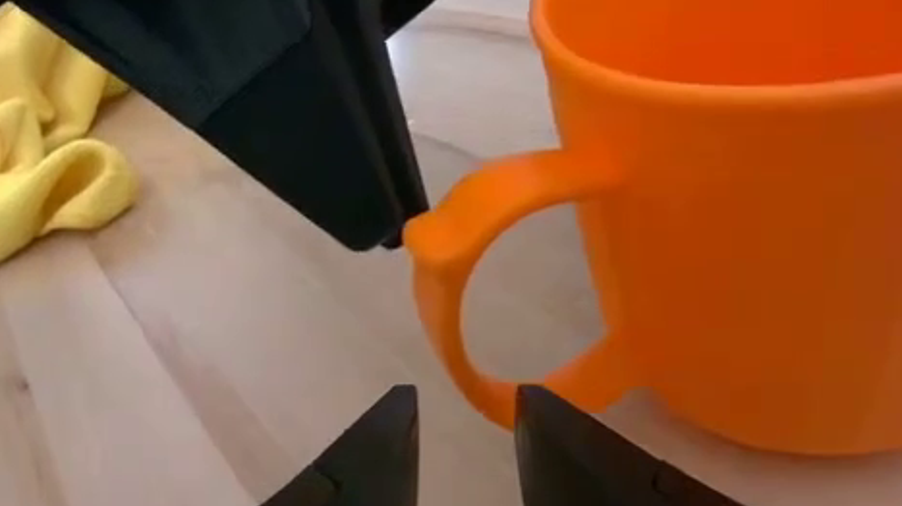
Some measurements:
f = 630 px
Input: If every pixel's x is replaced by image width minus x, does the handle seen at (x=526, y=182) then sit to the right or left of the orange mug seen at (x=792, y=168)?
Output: right
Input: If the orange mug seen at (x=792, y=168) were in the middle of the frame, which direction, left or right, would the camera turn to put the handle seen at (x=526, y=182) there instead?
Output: left
